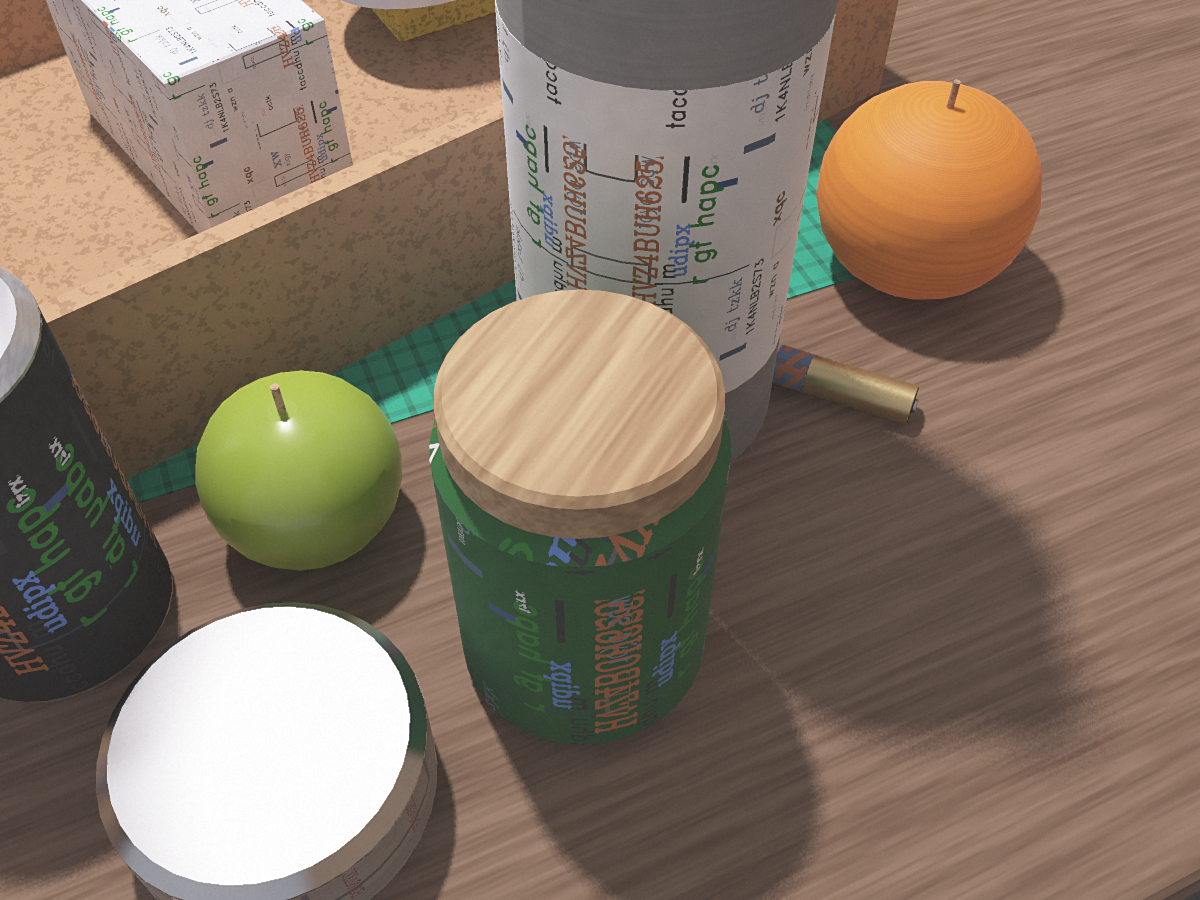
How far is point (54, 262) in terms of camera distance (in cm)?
46.7

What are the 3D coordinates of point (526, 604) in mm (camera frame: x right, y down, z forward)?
(-17, 37, 284)

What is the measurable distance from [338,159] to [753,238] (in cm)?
21.4

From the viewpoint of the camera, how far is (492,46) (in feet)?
1.84

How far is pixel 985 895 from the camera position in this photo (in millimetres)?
319

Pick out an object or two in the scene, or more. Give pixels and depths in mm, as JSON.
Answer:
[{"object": "can", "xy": [269, 760], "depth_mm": 305}, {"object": "box", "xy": [211, 96], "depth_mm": 420}]

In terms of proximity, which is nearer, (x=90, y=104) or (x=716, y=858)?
(x=716, y=858)

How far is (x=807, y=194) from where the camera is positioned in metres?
0.50

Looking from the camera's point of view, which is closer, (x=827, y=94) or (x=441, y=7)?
(x=827, y=94)

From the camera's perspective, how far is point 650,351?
0.28 metres

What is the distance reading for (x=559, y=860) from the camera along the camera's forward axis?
32.4cm

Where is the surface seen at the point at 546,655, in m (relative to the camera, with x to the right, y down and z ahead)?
(-0.013, 0.052, 0.301)

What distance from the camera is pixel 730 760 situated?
0.34 m

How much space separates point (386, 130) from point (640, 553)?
0.32 meters

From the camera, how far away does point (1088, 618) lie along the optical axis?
1.220 ft

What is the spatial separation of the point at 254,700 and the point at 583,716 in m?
0.09

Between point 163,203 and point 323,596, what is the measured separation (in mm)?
206

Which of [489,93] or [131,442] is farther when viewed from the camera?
[489,93]
